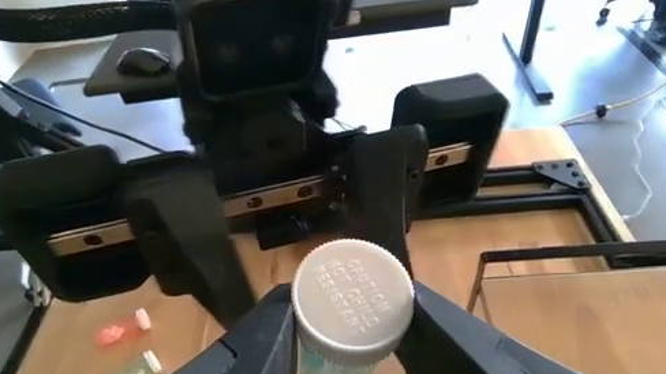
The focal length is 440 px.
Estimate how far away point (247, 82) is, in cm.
14.8
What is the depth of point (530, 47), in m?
2.441
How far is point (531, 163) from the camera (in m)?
0.658
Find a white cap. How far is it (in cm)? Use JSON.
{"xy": [351, 283], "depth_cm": 9.5}
